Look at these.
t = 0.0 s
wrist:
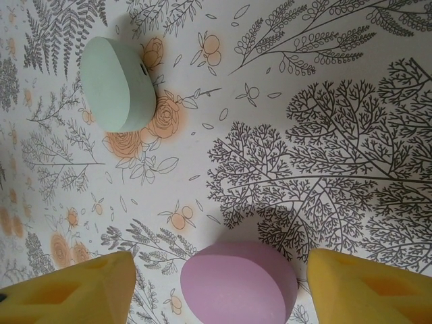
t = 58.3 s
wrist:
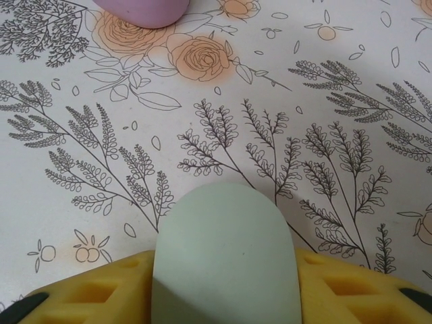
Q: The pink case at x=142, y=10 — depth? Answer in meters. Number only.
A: 0.119
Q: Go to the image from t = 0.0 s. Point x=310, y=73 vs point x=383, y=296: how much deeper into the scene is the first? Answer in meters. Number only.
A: 0.054
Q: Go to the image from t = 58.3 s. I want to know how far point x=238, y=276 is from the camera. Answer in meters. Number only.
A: 0.069
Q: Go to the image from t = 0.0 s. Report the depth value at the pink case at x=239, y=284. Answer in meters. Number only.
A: 0.117
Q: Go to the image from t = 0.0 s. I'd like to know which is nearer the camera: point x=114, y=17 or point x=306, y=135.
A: point x=306, y=135
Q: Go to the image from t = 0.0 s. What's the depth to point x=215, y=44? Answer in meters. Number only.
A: 0.139
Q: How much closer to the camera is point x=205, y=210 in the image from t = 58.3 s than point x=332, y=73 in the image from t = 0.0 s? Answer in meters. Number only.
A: 0.032
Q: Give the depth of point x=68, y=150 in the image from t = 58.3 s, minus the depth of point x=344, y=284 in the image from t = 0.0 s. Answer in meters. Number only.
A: 0.043
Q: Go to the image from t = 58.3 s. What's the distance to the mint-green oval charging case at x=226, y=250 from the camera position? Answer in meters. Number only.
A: 0.071
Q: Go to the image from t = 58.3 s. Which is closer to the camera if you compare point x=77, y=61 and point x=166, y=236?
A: point x=166, y=236
